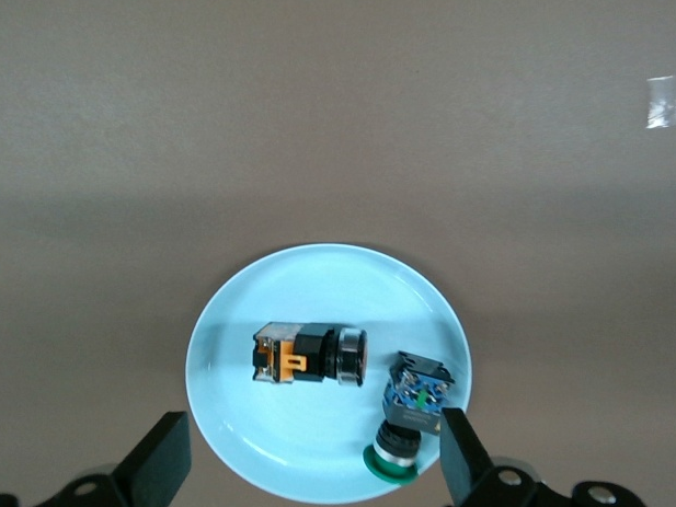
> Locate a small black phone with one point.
No small black phone visible.
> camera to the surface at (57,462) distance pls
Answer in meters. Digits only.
0.309
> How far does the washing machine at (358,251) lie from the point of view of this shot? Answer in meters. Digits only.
Washing machine not found.
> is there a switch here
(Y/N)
Y.
